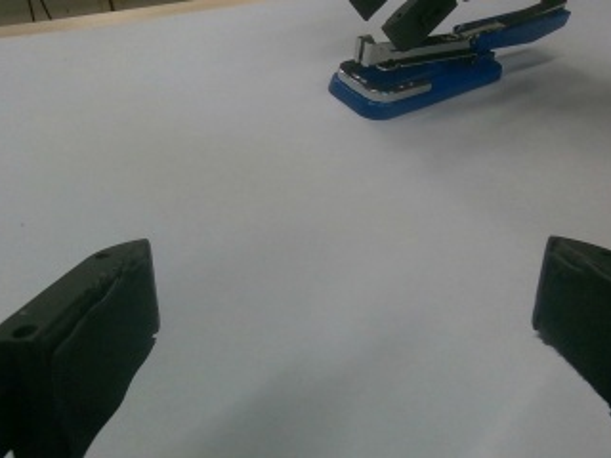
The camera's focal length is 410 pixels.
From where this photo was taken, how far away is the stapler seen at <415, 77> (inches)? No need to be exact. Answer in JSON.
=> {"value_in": 11}
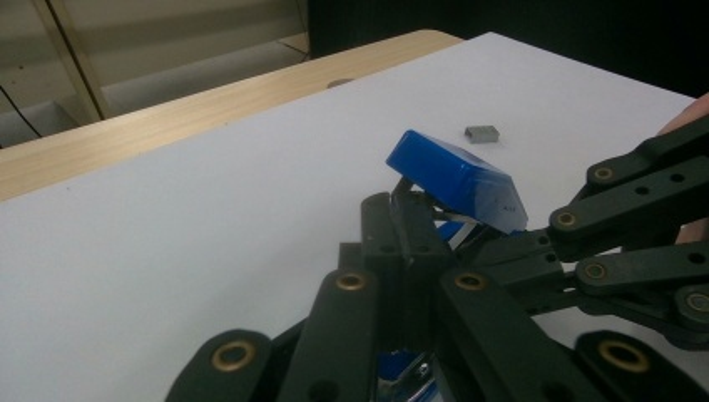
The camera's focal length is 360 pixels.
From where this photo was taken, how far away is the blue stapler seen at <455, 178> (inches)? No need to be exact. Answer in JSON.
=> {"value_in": 4}
